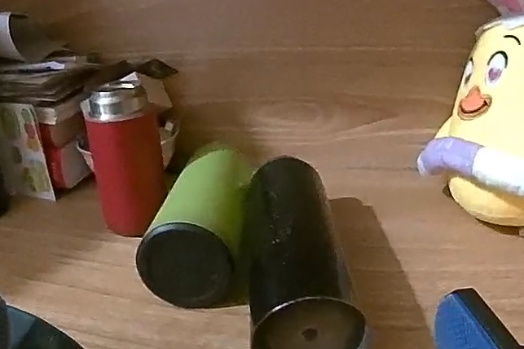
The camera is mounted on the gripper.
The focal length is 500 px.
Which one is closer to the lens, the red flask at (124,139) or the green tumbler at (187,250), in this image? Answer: green tumbler
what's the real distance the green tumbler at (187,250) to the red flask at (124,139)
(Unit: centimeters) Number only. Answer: 12.8
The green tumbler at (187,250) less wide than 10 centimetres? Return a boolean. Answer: True
